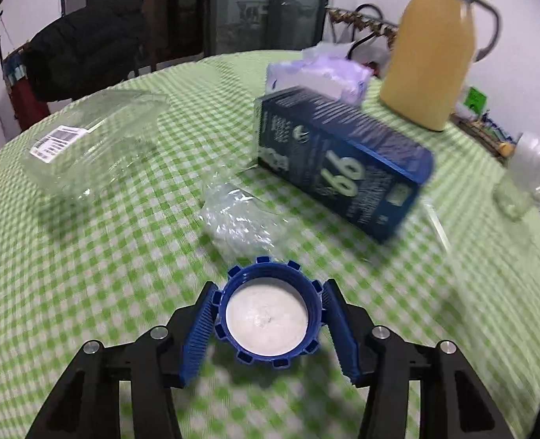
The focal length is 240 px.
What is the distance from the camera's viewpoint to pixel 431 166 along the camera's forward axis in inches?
4.70

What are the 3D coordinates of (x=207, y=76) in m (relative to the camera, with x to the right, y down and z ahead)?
(-0.101, -0.232, 0.335)

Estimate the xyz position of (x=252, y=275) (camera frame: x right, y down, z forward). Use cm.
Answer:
(-0.9, 2.7, 11.5)

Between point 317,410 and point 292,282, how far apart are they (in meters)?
0.067

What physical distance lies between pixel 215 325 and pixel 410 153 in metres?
0.140

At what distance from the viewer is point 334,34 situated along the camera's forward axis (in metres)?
1.869

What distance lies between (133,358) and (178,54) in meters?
3.573

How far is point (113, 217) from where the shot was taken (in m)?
0.148

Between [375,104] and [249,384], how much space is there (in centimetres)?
38.7

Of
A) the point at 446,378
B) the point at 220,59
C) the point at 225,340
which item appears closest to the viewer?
the point at 446,378

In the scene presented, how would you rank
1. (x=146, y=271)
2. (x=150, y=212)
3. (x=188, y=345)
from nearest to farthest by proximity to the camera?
(x=188, y=345), (x=146, y=271), (x=150, y=212)

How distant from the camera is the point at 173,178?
0.176 meters

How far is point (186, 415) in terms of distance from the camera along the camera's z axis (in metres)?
0.080

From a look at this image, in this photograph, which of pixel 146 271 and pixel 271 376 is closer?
pixel 271 376

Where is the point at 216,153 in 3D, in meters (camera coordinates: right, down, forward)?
(-0.046, -0.056, 0.199)

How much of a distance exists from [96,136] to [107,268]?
96 millimetres

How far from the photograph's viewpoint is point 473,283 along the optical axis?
135 mm

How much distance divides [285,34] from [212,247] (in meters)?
2.410

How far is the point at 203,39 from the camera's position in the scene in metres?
1.458

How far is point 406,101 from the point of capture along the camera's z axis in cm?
29.0

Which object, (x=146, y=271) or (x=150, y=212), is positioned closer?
(x=146, y=271)

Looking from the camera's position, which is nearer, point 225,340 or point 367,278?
point 225,340

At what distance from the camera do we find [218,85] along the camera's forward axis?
1.012 ft
